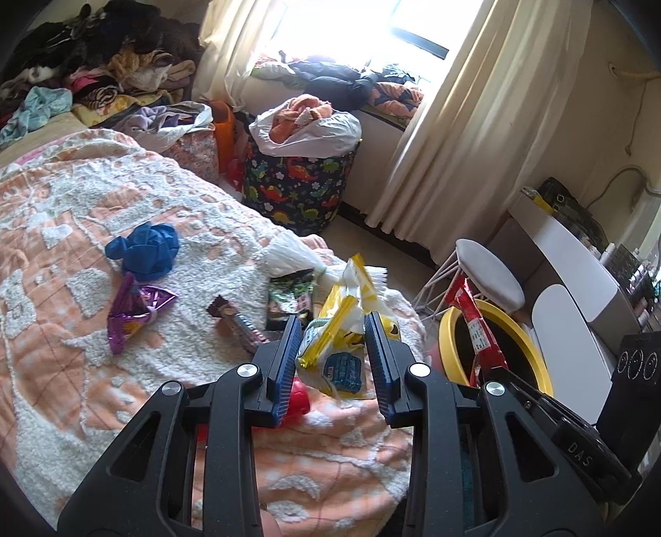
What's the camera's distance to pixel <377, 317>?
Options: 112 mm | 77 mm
112 mm

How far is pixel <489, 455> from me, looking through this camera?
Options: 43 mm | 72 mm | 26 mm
43 mm

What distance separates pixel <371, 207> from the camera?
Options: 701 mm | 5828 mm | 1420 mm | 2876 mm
1420 mm

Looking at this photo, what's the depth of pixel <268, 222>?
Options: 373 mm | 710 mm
373 mm

